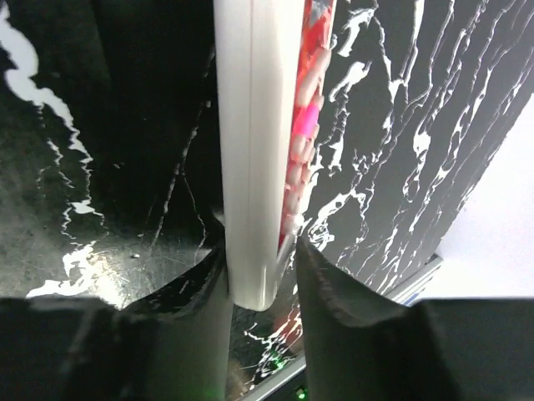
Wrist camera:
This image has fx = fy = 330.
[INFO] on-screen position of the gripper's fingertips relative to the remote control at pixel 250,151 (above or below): below
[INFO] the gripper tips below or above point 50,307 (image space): above
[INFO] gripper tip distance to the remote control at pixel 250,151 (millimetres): 70
